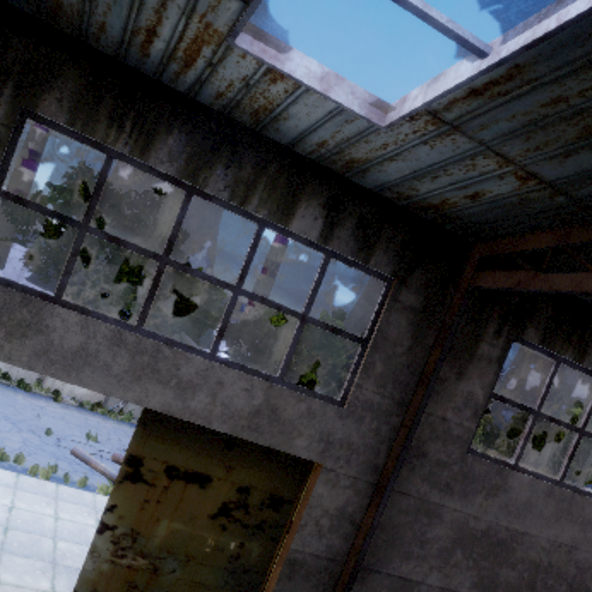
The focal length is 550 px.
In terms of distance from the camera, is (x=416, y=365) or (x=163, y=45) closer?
(x=163, y=45)

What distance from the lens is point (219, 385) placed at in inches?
296

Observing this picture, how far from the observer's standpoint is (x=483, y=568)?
9.61 metres

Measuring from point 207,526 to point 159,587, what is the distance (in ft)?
3.76

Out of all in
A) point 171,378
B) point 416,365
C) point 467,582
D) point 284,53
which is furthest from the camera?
point 467,582

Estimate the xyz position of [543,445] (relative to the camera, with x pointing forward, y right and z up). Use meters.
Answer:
(46.82, 19.71, -12.49)

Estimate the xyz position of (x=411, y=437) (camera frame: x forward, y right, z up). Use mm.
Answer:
(8541, 1716, -2208)

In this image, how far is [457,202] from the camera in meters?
7.89

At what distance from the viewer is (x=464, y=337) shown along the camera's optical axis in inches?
359

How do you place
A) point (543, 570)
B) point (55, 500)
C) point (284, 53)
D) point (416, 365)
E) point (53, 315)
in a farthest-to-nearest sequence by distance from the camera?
point (55, 500)
point (543, 570)
point (416, 365)
point (53, 315)
point (284, 53)

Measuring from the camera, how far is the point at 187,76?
265 inches

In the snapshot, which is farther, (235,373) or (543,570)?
(543,570)

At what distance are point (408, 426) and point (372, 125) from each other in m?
4.51

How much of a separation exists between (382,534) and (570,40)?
23.2 feet

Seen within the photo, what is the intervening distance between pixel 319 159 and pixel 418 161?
54.8 inches

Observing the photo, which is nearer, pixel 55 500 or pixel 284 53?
pixel 284 53

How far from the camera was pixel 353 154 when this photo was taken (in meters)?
7.43

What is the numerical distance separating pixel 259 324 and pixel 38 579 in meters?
20.0

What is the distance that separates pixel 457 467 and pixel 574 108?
5.89 m

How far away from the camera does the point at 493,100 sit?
562cm

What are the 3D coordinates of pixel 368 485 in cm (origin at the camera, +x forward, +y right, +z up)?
(859, 110, -301)

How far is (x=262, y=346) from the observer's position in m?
28.9

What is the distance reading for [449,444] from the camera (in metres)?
9.14
